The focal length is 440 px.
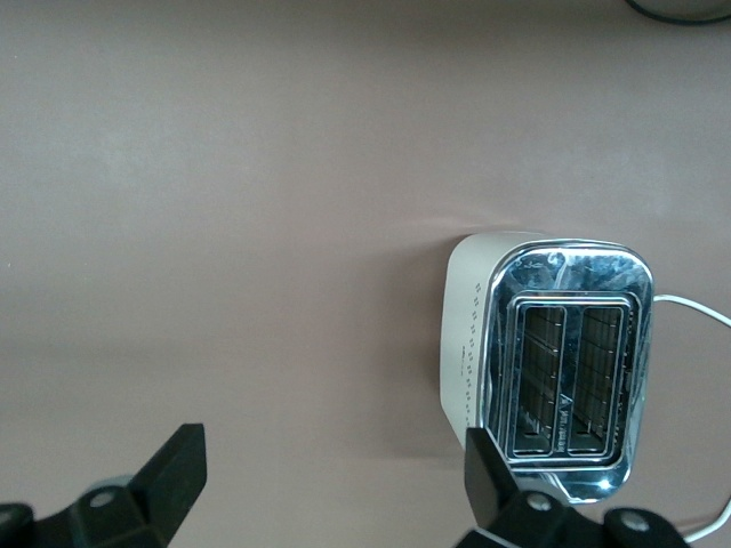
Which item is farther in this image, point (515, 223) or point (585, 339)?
point (515, 223)

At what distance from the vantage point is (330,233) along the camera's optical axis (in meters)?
0.539

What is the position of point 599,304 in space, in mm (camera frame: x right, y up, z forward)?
(201, -25, 383)

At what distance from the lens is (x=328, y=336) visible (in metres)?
0.557

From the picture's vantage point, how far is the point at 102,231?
0.523 metres

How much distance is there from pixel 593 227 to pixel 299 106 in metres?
0.393

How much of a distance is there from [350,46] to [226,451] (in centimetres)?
52.5

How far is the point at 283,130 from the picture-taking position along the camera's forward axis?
51.9cm

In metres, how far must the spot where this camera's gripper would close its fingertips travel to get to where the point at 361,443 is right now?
0.447

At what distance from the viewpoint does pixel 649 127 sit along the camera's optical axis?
0.545 meters

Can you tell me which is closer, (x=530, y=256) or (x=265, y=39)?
(x=530, y=256)

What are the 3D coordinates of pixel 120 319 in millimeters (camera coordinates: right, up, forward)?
(-304, -53, 539)

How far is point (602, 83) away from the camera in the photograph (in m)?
0.534

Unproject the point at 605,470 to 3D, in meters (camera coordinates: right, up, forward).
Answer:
(0.222, -0.182, 0.409)

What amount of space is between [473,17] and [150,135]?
0.403 metres

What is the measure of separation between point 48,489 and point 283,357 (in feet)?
1.146

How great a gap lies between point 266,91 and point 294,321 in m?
0.275

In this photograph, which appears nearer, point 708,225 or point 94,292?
point 94,292

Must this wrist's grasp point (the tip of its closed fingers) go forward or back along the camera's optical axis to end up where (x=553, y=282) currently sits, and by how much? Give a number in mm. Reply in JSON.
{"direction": "forward", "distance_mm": 214}

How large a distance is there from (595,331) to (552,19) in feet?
1.221

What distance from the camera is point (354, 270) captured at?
54.7 cm

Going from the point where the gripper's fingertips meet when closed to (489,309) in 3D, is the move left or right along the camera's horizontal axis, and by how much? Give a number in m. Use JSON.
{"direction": "right", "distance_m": 0.116}

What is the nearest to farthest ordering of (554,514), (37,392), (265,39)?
(554,514), (265,39), (37,392)

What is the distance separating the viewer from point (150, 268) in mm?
533

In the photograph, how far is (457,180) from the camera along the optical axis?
21.26 inches

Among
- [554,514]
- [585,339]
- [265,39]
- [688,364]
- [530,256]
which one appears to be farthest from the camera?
[688,364]

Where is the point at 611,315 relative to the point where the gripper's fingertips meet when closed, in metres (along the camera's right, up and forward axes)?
(0.231, 0.024, 0.235)
